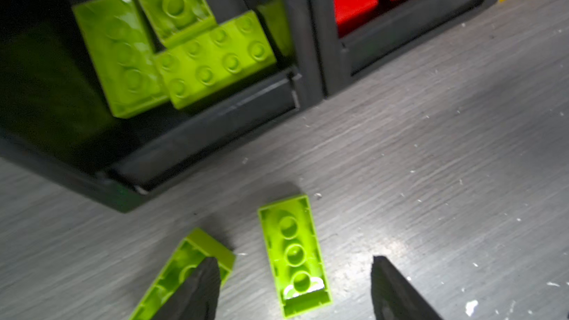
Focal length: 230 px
(1) A caption banner slides in from one edge of the photo. From which edge, bottom or top, must it come to cover the lime green lego at (x=292, y=244) before the green brick at (x=108, y=19)?
Solution: bottom
(2) A curtain drawn across the picture starting from the left side would cover which first, the lime green lego at (x=292, y=244) or the green brick at (x=108, y=19)?
Solution: the green brick
(3) To slide the outer black bin at (x=27, y=101) away from the centre of the photo, which side of it should you push on, left or right?
Solution: right
(4) With a horizontal ruler's zero at the left edge of the photo, which has the larger reading, the green brick at (x=108, y=19) or the lime green lego at (x=292, y=244)?
Solution: the lime green lego
